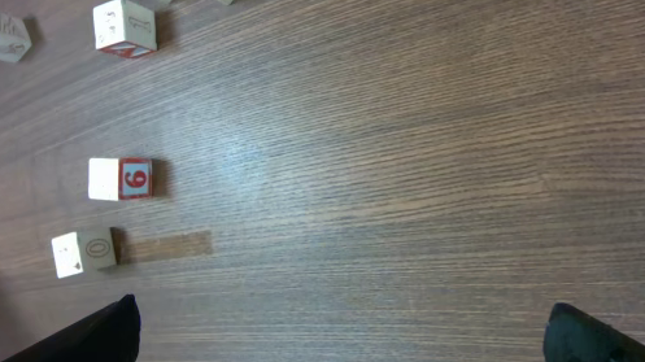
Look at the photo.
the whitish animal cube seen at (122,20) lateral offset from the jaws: left by 15.1 centimetres
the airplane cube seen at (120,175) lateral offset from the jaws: left by 15.4 centimetres
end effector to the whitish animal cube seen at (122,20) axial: 22.7 centimetres
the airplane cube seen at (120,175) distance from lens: 28.8 centimetres
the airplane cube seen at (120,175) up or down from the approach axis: down
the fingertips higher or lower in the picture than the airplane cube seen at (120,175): lower
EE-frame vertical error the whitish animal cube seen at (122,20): up by 4.5 centimetres
